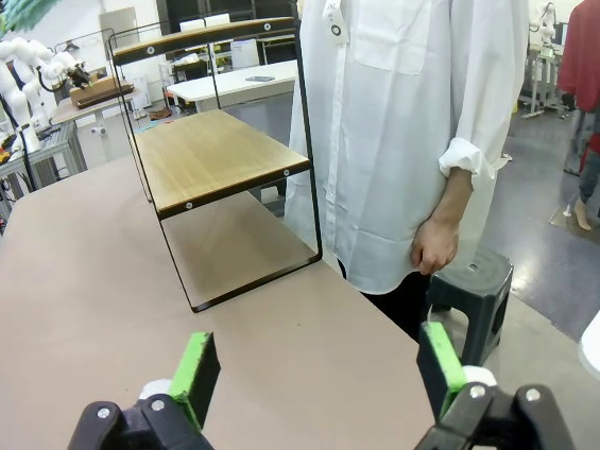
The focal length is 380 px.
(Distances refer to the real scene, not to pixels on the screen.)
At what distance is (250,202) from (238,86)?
1.297 metres

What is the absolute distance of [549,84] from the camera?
11.811ft

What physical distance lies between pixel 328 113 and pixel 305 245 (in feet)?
0.890

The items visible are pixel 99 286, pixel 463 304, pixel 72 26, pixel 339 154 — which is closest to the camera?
pixel 99 286

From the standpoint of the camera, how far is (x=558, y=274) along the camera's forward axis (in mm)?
1546

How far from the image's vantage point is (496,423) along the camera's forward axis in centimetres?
8.3

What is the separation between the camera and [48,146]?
1953 mm

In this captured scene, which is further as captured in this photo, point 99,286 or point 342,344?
point 99,286

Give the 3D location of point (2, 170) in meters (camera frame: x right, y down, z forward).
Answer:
(-1.767, -0.329, 1.765)

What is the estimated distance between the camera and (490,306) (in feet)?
3.454

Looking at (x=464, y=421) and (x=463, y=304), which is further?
(x=463, y=304)

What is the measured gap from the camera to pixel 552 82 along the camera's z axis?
3.547 metres

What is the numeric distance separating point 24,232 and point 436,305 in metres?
1.294

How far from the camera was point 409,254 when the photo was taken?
2.408ft

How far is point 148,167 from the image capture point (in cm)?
54.0

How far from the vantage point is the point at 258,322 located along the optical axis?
0.478 meters

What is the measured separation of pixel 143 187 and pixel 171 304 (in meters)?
0.456

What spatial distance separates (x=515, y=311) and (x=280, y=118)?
297.2 cm

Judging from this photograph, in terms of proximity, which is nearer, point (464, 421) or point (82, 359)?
point (464, 421)

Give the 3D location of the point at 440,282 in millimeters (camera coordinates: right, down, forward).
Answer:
(433, 178, 1117)

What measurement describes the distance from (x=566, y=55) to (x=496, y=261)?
1.311 metres

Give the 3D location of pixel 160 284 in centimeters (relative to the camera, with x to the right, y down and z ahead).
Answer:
(-21.5, 9.2, 55.8)

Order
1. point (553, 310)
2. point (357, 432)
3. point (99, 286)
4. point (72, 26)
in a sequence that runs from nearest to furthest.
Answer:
point (357, 432)
point (99, 286)
point (553, 310)
point (72, 26)
